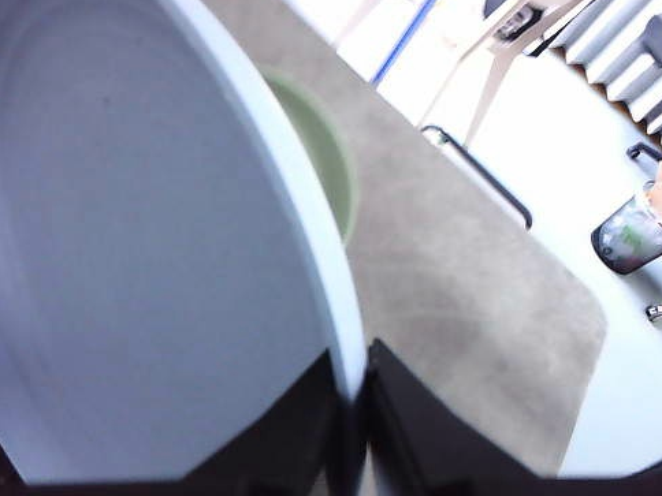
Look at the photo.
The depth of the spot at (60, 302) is 20 cm.
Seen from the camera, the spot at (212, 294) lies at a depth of 16 cm.
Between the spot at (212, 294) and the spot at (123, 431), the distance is 7 cm.
